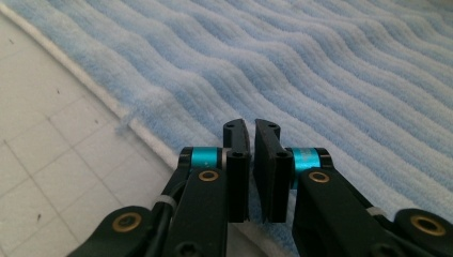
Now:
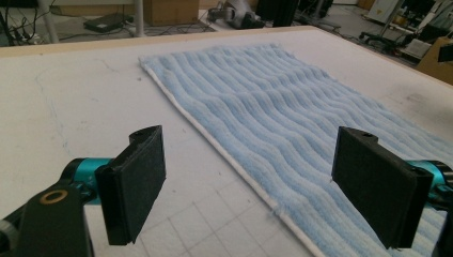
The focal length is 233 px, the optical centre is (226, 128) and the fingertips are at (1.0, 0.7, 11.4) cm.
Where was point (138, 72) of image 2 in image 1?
out of view
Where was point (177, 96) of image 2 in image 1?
out of view
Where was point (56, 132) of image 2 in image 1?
out of view
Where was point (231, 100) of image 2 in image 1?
out of view
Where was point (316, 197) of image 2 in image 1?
[188, 91]
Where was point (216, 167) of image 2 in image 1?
[55, 84]
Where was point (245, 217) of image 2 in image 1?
[86, 146]
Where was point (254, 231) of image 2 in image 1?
[98, 161]
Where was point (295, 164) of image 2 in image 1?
[173, 55]
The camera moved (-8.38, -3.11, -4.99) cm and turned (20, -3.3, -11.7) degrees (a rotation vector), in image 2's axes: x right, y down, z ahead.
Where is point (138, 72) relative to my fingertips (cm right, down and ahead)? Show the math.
Same point in image 1: out of view, so can't triangulate
Estimated depth ~ 28.5 cm
Right of the camera = (x - centre x) * depth / focal length = (138 - 226) * 28.5 / 233 = -10.8 cm
Down from the camera = (y - centre y) * depth / focal length = (72 - 128) * 28.5 / 233 = -6.8 cm
From the fingertips = (right, down, depth) - fingertips = (-10.8, -6.8, 28.5) - (1.0, 0.7, 11.4) = (-11.8, -7.5, 17.1) cm
If I closed now, would that point be between the fingertips? no
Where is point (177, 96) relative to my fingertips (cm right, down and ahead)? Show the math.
Same point in image 1: out of view, so can't triangulate
Estimated depth ~ 25.8 cm
Right of the camera = (x - centre x) * depth / focal length = (177 - 226) * 25.8 / 233 = -5.4 cm
Down from the camera = (y - centre y) * depth / focal length = (96 - 128) * 25.8 / 233 = -3.5 cm
From the fingertips = (right, down, depth) - fingertips = (-5.4, -3.5, 25.8) - (1.0, 0.7, 11.4) = (-6.4, -4.2, 14.4) cm
If I closed now, would that point be between the fingertips? no
